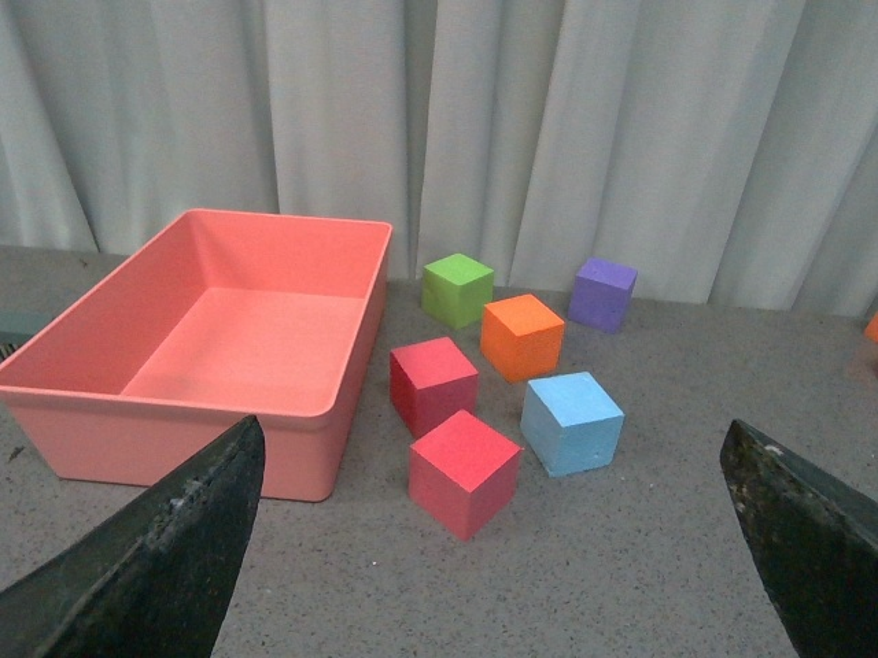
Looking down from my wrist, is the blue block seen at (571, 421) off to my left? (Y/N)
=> N.
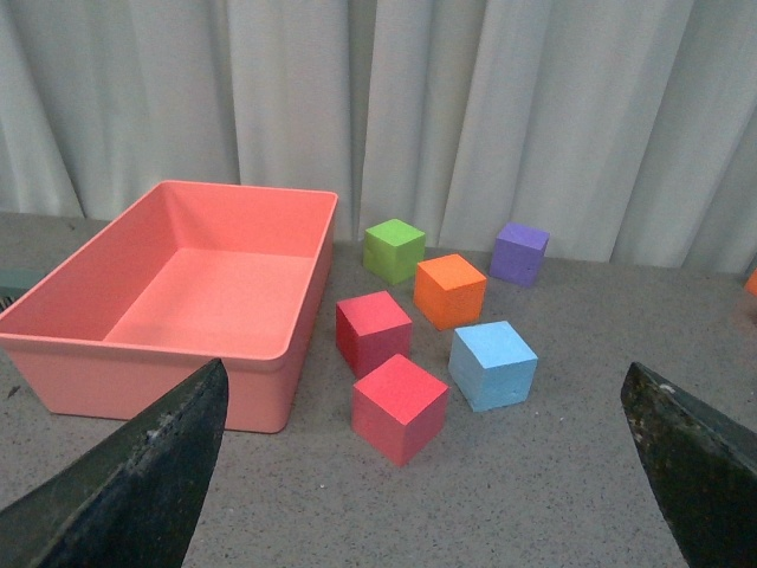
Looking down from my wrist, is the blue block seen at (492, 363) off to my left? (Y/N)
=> N.
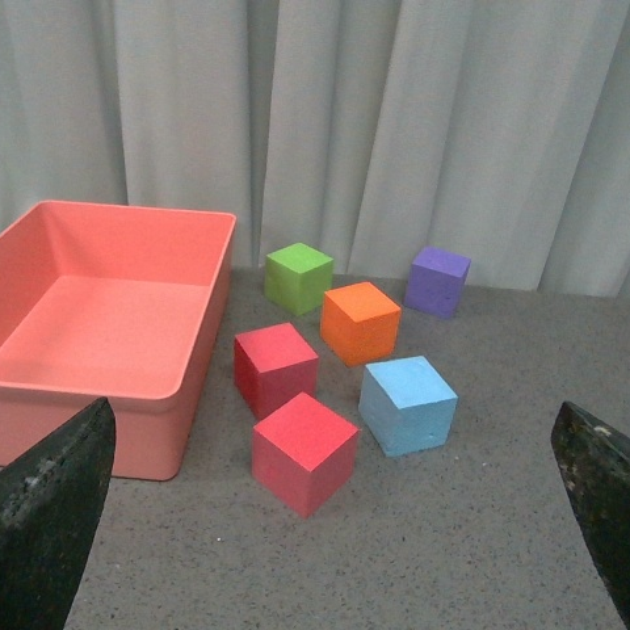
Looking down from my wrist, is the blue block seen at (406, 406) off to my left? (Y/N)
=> N.
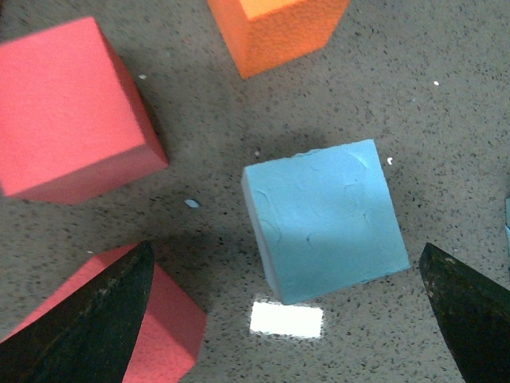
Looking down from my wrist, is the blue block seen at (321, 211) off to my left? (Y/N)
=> N.
